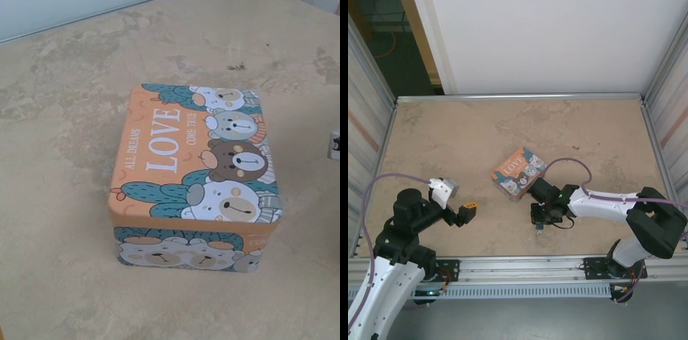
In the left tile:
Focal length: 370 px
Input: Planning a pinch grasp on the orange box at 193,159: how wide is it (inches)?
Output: 5.1 in
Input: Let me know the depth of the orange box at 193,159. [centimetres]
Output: 30.5 cm
